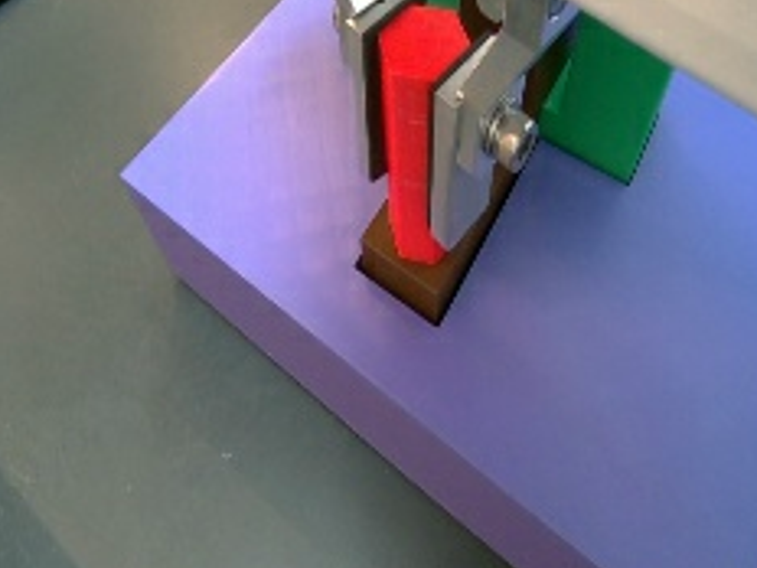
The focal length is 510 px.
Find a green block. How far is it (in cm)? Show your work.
Pixel: (602, 109)
Edge pixels: (558, 79), (655, 119)
Span in the image = √((655 - 558)² + (119 - 79)²) = 105 px
True span ≈ 3.3 cm
Depth = focal length × true span / span in the image = 510 × 3.3 / 105 = 16.0 cm
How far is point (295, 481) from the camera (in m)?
0.199
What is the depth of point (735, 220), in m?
0.175
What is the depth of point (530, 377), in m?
0.154
